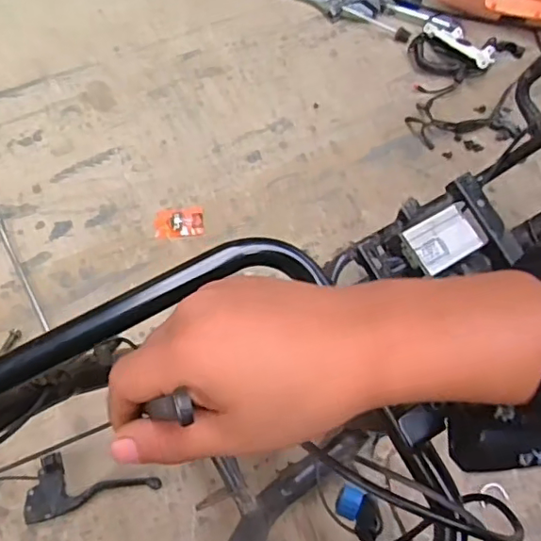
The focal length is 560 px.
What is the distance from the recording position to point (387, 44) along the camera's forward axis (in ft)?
3.549

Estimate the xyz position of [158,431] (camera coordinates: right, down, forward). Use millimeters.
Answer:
(-51, 73, 251)

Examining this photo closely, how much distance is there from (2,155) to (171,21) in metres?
0.433

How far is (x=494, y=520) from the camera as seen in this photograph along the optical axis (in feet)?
2.265

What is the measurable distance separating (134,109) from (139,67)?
0.358ft

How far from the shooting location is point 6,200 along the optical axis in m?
0.876

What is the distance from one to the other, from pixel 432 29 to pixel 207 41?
1.396 ft

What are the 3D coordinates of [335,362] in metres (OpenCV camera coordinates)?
(0.026, 0.038, 0.231)

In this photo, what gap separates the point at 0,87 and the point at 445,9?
84.2 centimetres

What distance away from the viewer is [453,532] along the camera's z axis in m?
0.302

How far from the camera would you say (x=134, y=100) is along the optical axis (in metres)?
0.992

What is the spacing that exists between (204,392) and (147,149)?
77.6 centimetres

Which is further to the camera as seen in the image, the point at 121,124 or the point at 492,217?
the point at 121,124

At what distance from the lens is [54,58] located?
104.2 centimetres

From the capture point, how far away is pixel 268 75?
3.408ft

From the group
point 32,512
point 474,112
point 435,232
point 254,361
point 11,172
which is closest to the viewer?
point 254,361

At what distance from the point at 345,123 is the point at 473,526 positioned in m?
0.793

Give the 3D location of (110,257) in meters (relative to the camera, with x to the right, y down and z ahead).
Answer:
(-0.242, -0.019, 0.835)

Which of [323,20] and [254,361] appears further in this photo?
[323,20]

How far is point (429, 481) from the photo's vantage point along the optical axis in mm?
310

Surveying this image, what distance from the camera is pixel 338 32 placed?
108.7 centimetres

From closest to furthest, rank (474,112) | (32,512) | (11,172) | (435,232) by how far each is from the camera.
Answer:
(32,512) → (435,232) → (11,172) → (474,112)

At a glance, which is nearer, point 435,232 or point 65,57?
point 435,232
